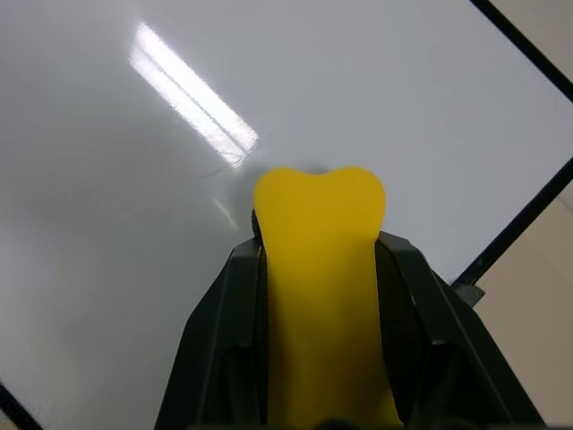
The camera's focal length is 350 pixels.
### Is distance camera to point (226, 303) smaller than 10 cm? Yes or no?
yes

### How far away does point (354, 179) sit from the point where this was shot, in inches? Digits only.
3.8

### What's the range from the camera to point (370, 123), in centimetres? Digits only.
11.7

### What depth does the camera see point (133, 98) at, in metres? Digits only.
0.109

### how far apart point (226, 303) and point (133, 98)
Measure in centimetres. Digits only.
7.6

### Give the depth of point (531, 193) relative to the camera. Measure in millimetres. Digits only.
114

